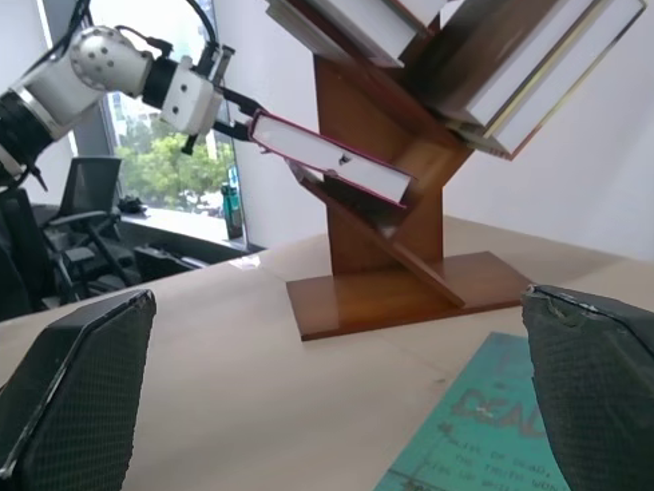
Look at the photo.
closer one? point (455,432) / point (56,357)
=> point (56,357)
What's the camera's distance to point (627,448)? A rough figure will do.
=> around 7 cm
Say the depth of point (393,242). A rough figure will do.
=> around 58 cm
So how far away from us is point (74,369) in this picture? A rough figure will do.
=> around 7 cm
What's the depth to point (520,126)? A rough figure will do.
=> around 47 cm
